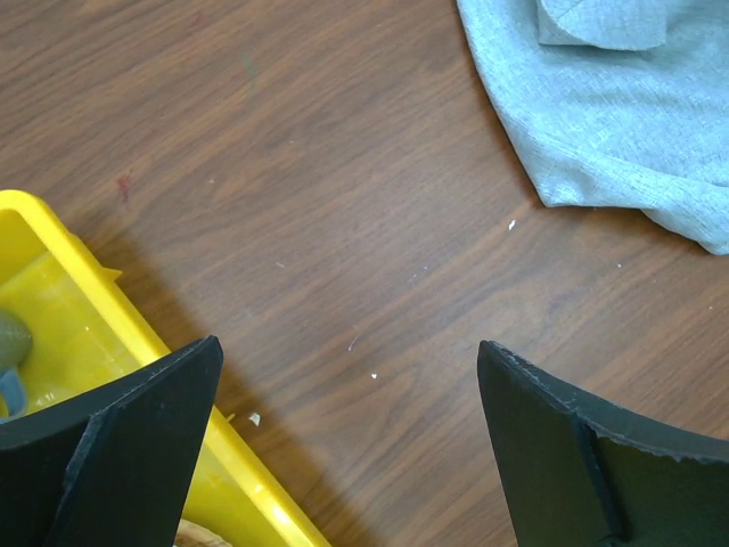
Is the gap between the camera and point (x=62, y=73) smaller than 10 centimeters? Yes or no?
no
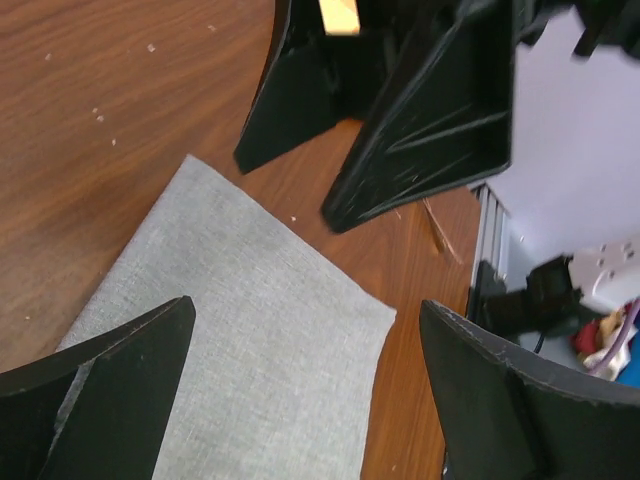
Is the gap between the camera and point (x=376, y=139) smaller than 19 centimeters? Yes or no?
yes
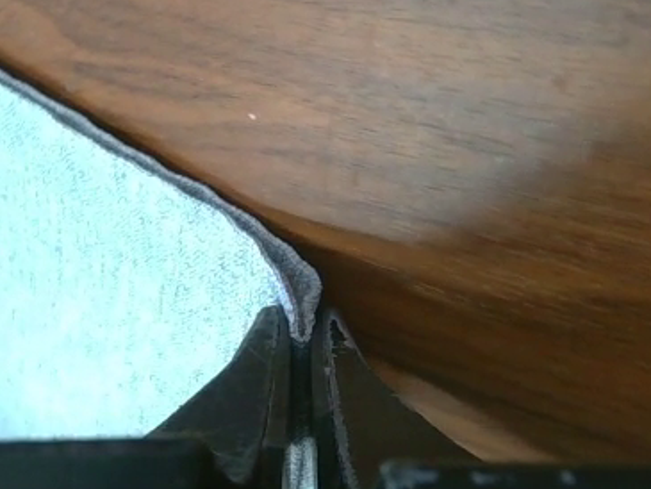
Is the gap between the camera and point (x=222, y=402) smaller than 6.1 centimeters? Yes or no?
no
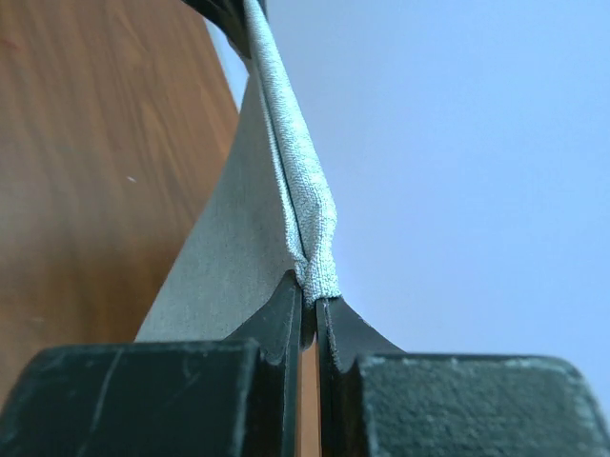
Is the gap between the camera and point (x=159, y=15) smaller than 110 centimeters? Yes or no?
yes
